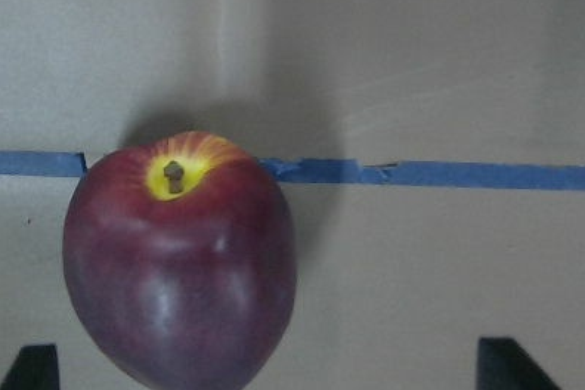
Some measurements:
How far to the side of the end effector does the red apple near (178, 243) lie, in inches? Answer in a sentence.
The lateral shift required before the jaws line up with the red apple near (178, 243) is 0.9 inches to the left.

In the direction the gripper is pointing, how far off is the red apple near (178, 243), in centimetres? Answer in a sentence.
Depth-wise, along the approach, the red apple near (178, 243) lies in front of the fingers by 4.0 centimetres.

